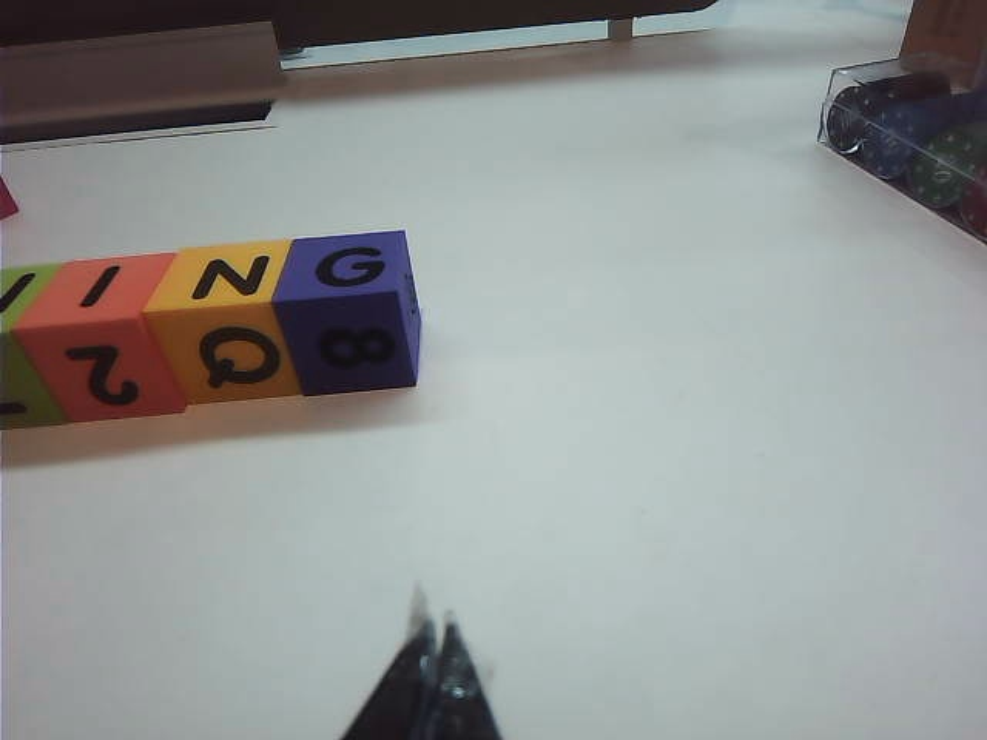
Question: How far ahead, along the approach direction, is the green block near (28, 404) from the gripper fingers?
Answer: 18.8 centimeters.

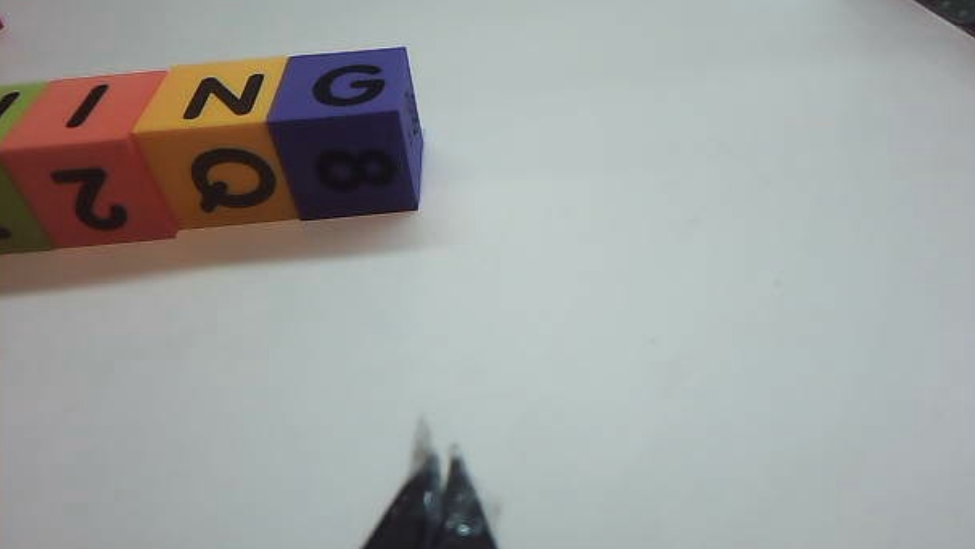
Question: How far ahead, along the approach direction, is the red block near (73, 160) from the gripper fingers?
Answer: 18.8 centimeters.

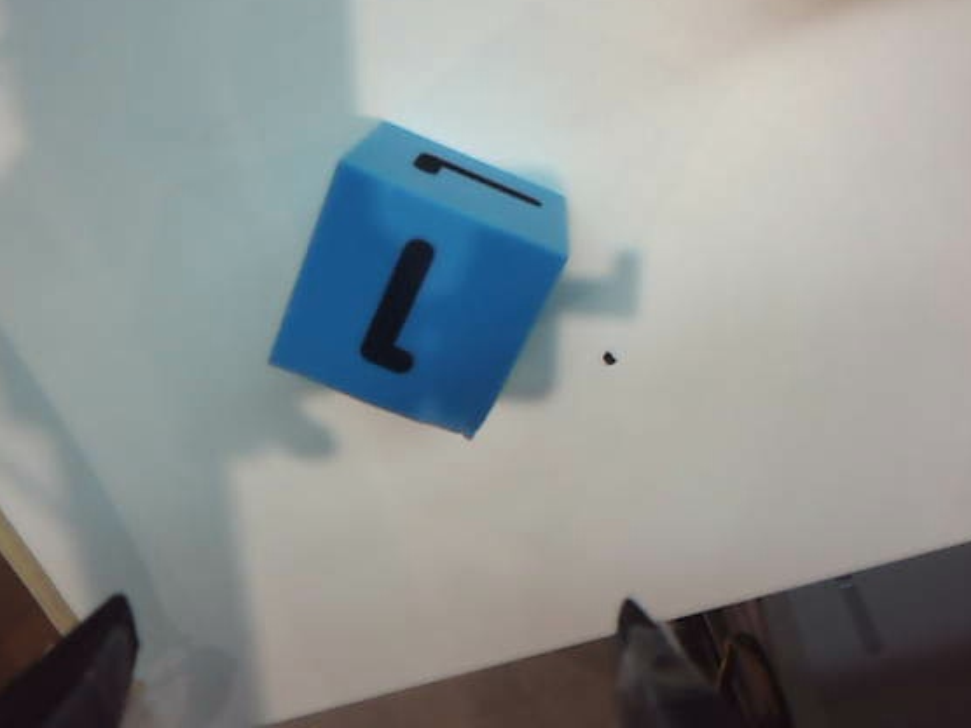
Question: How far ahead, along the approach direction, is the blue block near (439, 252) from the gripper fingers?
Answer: 7.6 centimeters.

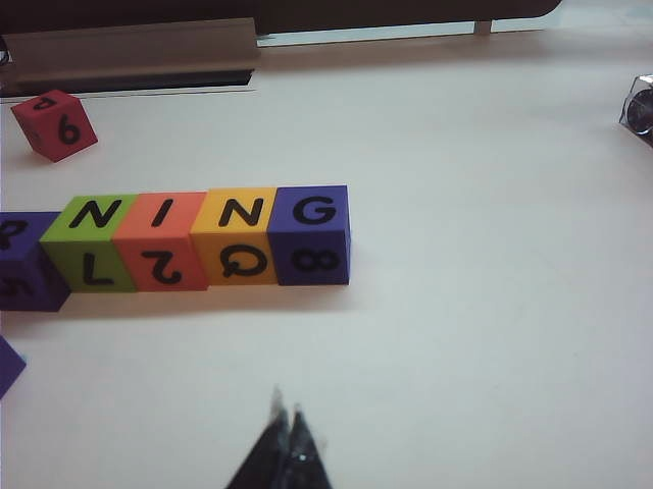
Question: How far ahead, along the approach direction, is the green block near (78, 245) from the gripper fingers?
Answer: 20.3 centimeters.

